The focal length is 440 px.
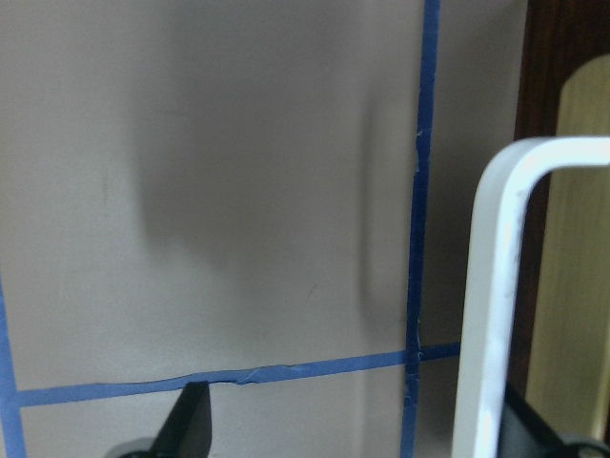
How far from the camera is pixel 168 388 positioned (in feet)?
0.860

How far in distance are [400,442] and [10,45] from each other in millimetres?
330

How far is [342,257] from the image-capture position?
27.2cm

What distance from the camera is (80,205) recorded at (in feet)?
0.758

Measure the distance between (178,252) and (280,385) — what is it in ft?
0.349

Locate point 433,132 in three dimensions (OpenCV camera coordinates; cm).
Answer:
(7.7, -6.0, 27.0)

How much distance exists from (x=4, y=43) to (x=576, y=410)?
1.001ft

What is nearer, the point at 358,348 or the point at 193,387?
the point at 193,387

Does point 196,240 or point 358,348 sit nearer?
point 196,240

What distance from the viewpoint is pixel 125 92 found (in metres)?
0.225

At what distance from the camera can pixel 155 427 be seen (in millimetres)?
265

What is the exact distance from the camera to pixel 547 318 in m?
0.196

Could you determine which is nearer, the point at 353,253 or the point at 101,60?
the point at 101,60

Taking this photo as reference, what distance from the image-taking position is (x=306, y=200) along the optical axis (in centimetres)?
25.9

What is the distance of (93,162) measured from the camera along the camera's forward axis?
228mm

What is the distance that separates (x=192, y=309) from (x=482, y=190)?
0.560 feet

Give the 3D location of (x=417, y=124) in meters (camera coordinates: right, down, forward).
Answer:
(0.066, -0.064, 0.266)

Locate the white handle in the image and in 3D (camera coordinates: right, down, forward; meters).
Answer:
(490,315), at (0.065, 0.030, 0.158)
